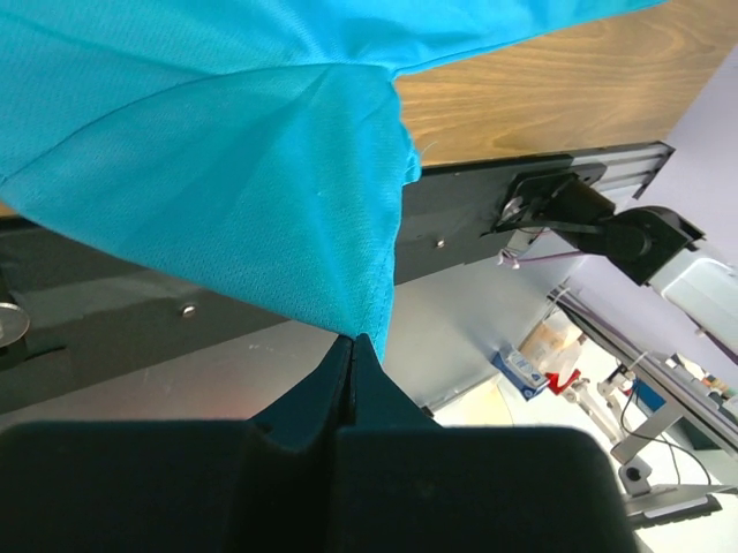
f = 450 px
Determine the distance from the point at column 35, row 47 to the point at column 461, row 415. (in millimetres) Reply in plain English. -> The real-world distance between the point at column 35, row 47 and the point at column 461, row 415 is approximately 1004 millimetres.
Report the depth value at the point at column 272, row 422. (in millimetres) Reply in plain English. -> The picture puts the point at column 272, row 422 at a depth of 74 millimetres.
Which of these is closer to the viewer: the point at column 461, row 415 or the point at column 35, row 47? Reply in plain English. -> Between the point at column 461, row 415 and the point at column 35, row 47, the one closer to the camera is the point at column 35, row 47.
